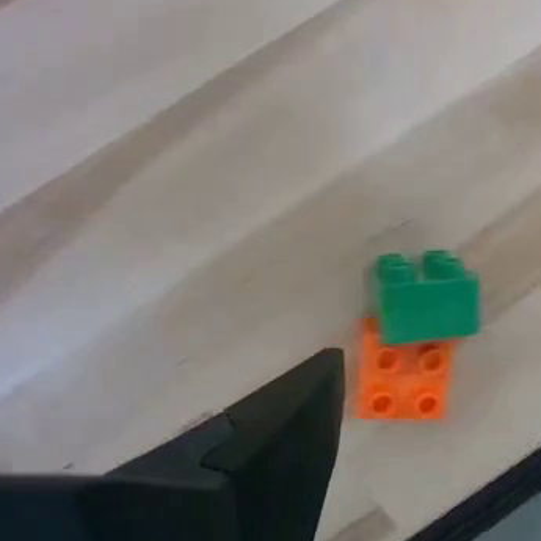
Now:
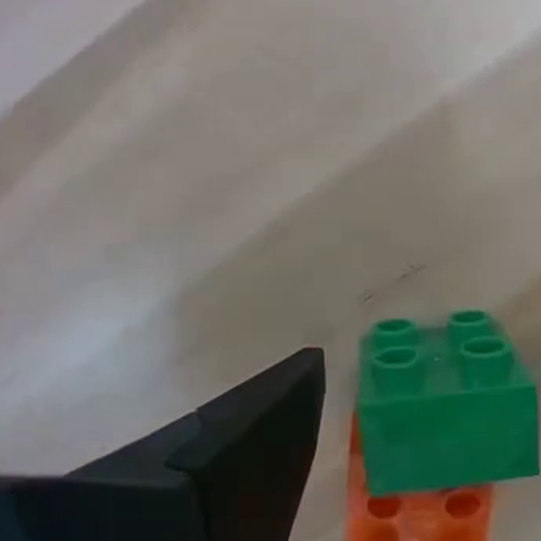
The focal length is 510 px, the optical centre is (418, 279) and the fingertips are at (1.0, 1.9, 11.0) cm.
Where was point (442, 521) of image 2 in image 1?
[421, 372]
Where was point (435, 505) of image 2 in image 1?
[416, 360]
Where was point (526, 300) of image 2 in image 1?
[471, 244]
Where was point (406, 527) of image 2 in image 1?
[399, 376]
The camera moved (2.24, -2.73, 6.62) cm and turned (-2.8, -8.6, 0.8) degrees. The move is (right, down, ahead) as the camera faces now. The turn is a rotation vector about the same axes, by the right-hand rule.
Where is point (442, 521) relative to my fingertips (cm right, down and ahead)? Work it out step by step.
In image 1: (421, 372)
Lens distortion: small
Without the rotation = (421, 372) rotated by (2.8, 8.6, -0.8) degrees = (499, 347)
Disparity in y = 347 - 521 = -174 px
Pixels from centre = 347 - 279 = 68 px
Depth = (focal length * move down - pixels from centre * move ahead) / disparity = (510 * (-2.73) - 68 * 6.62) / (-174) = (-1392.3 - 450.16) / (-174) = -1842.46 / (-174) = 10.6 cm
Right of the camera = (x - centre x) * depth / focal length = (442 - 418) * 10.6 / 510 = 0.5 cm
Down from the camera = (y - centre y) * depth / focal length = (521 - 279) * 10.6 / 510 = 5.0 cm
Offset = (right, down, depth) - fingertips = (0.5, 5.0, 10.6) - (1.0, 1.9, 11.0) = (-0.5, 3.1, -0.4) cm
Would closing now pinch that exact spot? no
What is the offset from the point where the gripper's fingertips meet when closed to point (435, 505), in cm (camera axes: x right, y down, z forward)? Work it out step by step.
In image 1: (416, 360)
Lens distortion: small
Without the rotation = (416, 360) rotated by (2.8, 8.6, -0.8) degrees = (494, 335)
Disparity in y = 335 - 505 = -170 px
Pixels from centre = 335 - 279 = 56 px
Depth = (focal length * move down - pixels from centre * move ahead) / disparity = (510 * (-2.73) - 56 * 6.62) / (-170) = (-1392.3 - 370.72) / (-170) = -1763.02 / (-170) = 10.4 cm
Right of the camera = (x - centre x) * depth / focal length = (435 - 418) * 10.4 / 510 = 0.3 cm
Down from the camera = (y - centre y) * depth / focal length = (505 - 279) * 10.4 / 510 = 4.6 cm
Offset = (right, down, depth) - fingertips = (0.3, 4.6, 10.4) - (1.0, 1.9, 11.0) = (-0.7, 2.7, -0.6) cm
Would closing now pinch that exact spot? no
